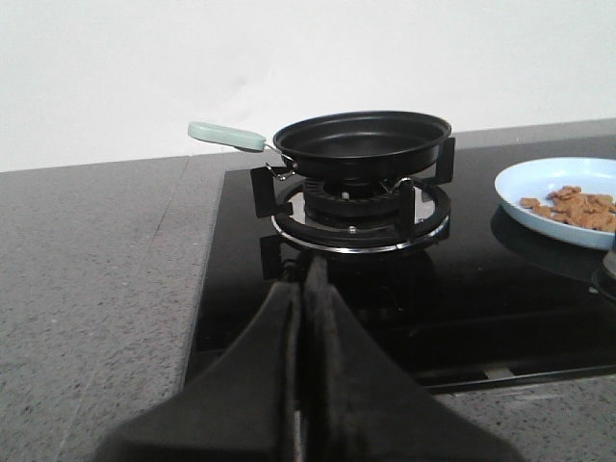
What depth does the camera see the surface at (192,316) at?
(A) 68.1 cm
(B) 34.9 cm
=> B
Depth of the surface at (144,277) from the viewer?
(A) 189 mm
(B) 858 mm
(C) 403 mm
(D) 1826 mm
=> C
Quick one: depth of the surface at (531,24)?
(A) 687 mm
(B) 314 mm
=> A
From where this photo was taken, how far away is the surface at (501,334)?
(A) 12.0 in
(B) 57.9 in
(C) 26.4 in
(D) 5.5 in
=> A
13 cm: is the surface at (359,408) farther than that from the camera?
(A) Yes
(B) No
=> B
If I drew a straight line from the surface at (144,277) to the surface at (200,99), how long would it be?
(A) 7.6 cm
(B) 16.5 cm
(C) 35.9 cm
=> C
